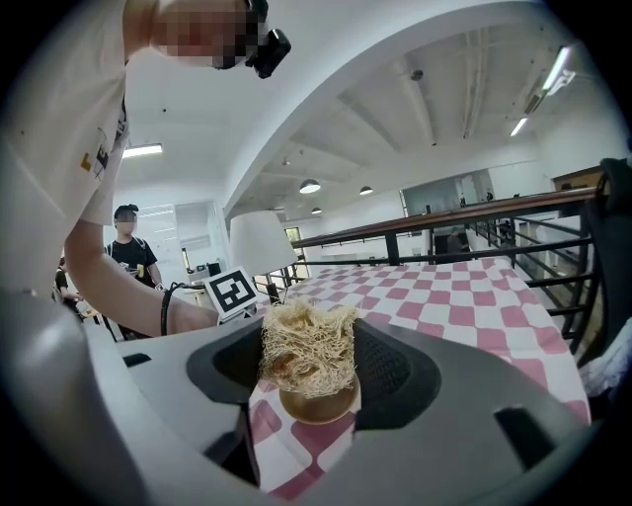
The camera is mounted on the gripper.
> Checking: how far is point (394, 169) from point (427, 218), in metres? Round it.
5.64 metres
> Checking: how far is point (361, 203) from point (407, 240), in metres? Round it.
2.42 metres
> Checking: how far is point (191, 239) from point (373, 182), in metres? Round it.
7.08 metres
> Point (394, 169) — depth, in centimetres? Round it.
486 centimetres
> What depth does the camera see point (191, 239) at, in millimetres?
4149 millimetres
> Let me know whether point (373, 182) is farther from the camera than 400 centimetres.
yes
